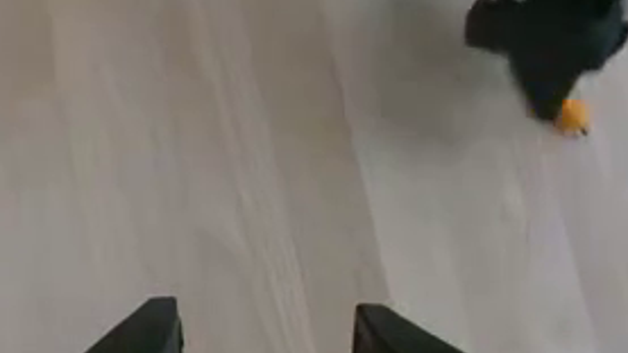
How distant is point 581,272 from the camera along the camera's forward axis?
1.438 feet

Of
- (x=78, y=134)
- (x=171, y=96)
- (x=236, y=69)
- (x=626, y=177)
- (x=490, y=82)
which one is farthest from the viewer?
(x=626, y=177)

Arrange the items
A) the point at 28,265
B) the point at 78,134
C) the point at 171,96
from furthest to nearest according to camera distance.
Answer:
the point at 171,96
the point at 78,134
the point at 28,265

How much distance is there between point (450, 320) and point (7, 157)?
0.223m

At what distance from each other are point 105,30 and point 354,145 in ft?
0.427

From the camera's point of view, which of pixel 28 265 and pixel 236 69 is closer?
pixel 28 265

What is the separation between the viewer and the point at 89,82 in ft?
0.925

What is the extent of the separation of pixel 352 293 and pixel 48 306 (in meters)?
0.140

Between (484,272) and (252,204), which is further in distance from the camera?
(484,272)

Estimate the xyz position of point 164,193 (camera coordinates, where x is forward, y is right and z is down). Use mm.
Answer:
(290, -60, 7)

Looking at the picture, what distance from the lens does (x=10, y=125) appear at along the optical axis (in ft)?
0.847

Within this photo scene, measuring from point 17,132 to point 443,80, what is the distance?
231 millimetres

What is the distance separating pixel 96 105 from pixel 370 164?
13.9cm

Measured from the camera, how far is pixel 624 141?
49.4 cm

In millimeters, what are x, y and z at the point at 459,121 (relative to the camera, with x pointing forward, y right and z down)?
(406, 74, -29)

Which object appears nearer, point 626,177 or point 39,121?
point 39,121

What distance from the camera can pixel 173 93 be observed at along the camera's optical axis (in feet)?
0.997

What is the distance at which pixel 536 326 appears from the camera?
0.404 meters

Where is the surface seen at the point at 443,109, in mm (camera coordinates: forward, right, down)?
(401, 65, -34)

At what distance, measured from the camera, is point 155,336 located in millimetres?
88

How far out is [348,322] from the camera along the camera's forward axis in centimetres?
33.1

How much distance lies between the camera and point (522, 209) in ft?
1.378

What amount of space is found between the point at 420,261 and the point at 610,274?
0.149 metres
